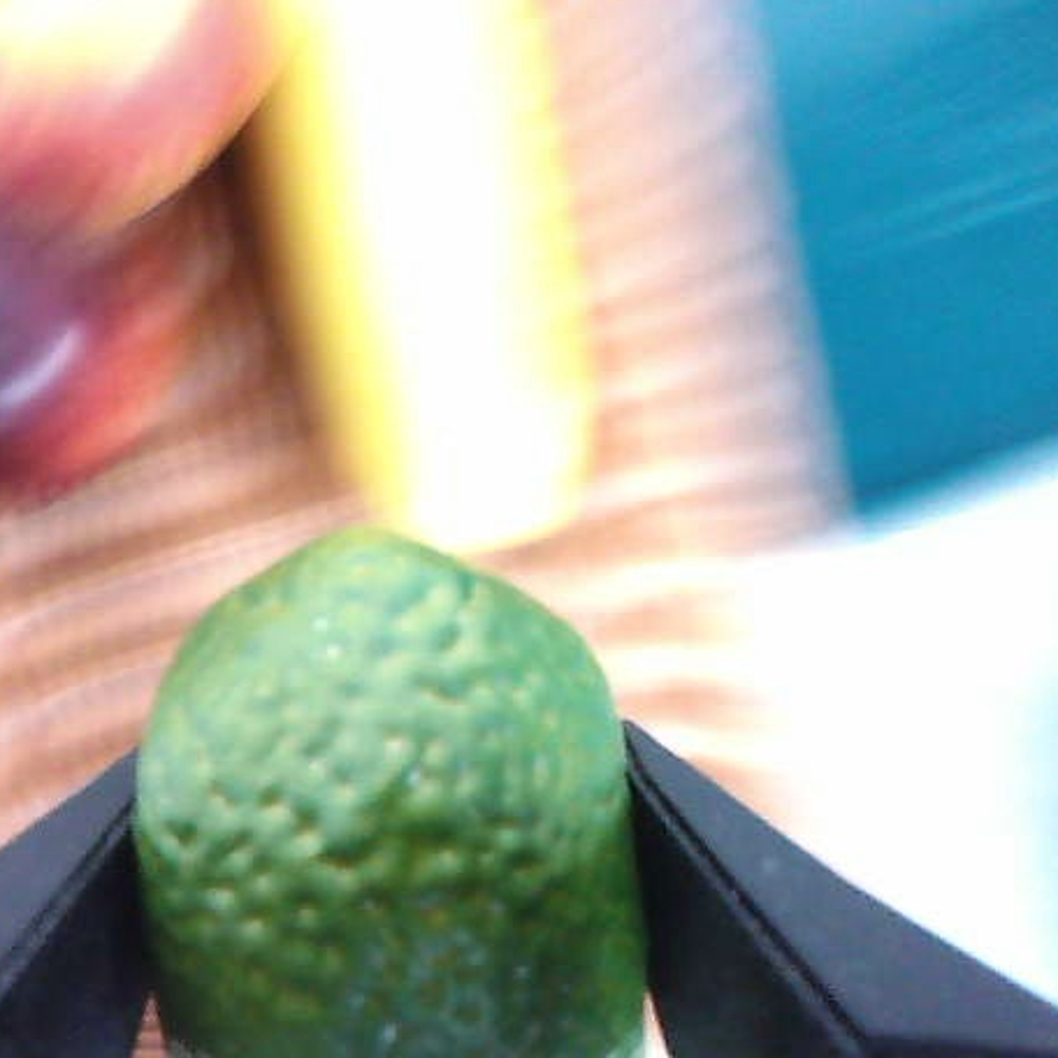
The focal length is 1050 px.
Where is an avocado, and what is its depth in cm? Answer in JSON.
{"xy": [388, 806], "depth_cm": 8.6}
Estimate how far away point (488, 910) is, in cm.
8.6
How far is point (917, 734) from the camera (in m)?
0.293
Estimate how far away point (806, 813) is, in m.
0.288
